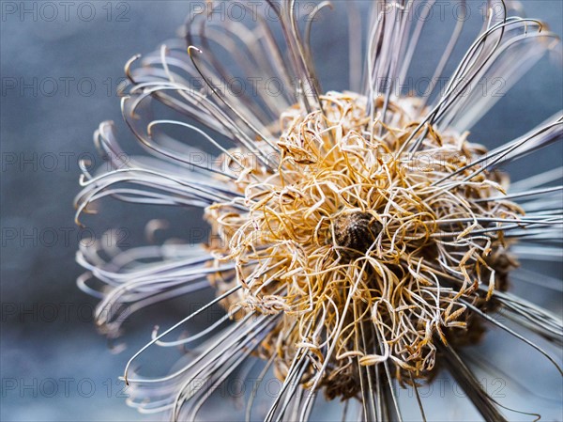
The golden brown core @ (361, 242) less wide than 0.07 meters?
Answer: Yes.
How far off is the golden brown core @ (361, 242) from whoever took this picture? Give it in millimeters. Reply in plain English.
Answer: The golden brown core @ (361, 242) has a depth from the camera of 187 millimeters.
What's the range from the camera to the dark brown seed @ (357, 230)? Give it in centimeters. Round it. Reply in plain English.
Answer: Measured from the camera, the dark brown seed @ (357, 230) is 19 centimeters away.
